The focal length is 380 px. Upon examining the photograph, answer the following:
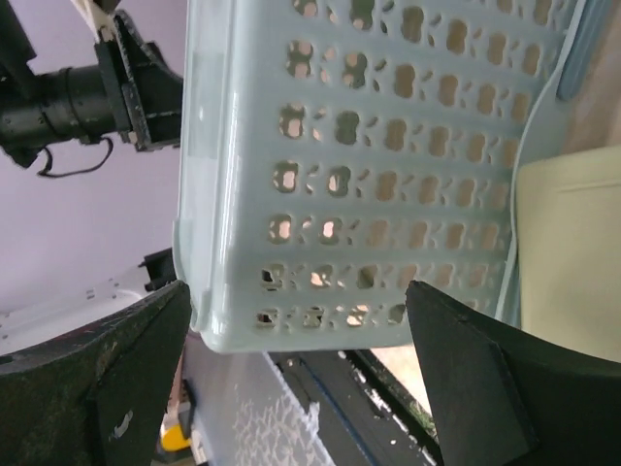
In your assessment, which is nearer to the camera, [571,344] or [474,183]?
[571,344]

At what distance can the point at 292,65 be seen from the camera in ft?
0.443

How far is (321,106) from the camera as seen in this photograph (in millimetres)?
144

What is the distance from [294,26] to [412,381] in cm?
29.0

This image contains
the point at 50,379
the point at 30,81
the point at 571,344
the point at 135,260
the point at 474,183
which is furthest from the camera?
the point at 135,260

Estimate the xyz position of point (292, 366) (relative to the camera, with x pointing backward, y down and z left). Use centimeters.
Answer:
(-47.8, 16.4, 2.2)

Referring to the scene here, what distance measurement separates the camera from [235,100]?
0.132 metres

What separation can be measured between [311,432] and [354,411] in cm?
9.2

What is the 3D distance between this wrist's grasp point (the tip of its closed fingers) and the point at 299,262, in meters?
0.013

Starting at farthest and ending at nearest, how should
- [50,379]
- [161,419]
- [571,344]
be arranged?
[571,344] > [161,419] > [50,379]

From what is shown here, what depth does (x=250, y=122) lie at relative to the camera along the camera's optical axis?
0.134 meters

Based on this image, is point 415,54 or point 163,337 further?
point 415,54

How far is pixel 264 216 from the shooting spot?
0.146m

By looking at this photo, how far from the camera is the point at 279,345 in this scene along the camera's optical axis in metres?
0.164

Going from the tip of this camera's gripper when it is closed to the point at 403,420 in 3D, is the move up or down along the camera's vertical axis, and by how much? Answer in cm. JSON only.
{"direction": "down", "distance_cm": 14.3}

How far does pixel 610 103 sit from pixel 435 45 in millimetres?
115

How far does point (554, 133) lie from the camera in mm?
204

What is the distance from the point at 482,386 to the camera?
0.087m

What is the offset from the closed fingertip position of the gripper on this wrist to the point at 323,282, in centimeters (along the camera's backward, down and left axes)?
(-1.6, 0.0, -0.9)

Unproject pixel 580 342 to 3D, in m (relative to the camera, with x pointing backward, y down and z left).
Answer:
(-0.143, 0.040, -0.103)

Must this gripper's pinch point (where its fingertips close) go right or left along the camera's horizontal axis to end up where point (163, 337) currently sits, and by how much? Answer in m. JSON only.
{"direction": "left", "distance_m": 0.043}

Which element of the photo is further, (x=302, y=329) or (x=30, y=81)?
(x=30, y=81)

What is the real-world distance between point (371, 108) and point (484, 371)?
10.7cm

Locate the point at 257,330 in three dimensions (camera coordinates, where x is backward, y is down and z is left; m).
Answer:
(-0.158, 0.039, 0.022)

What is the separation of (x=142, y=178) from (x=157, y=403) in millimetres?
680

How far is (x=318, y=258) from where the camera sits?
0.161 metres

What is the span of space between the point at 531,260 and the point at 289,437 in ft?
1.420
